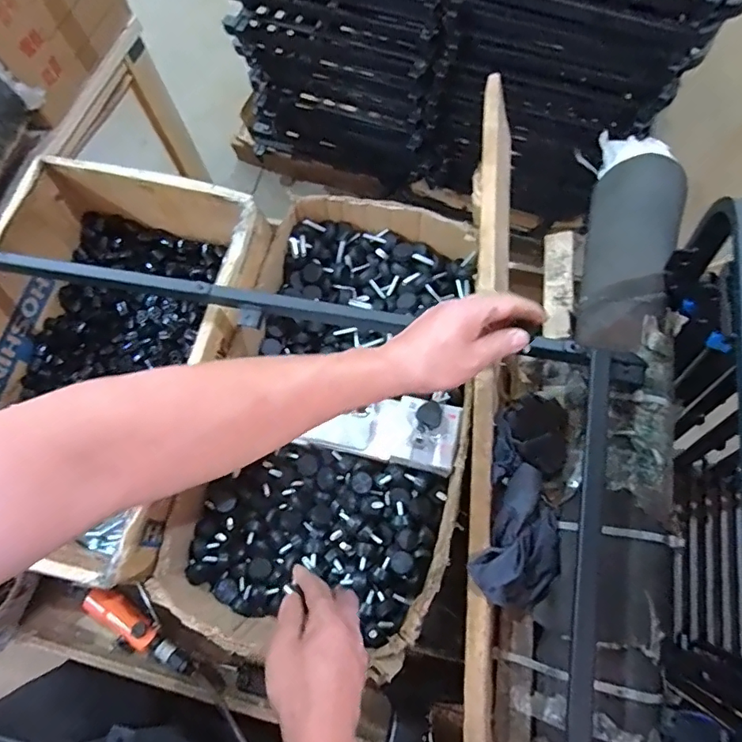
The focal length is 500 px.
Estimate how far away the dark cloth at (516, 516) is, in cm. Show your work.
Opposite edges: (546, 398), (505, 607)
True size ≈ 23.5 cm
Apparent size = √((546 − 505)² + (607 − 398)²) = 213 px
Distance from the camera = focal length × true size / apparent size = 500 × 23.5 / 213 = 55.2 cm
